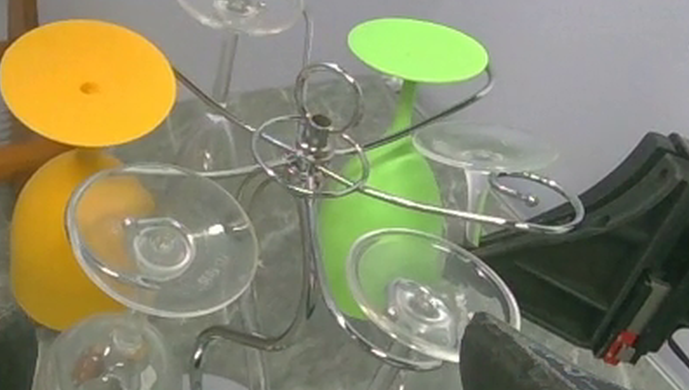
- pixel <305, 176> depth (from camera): 34.6 cm
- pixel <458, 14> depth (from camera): 101.0 cm
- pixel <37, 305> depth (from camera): 40.3 cm
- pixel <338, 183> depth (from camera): 35.0 cm
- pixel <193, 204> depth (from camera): 28.9 cm
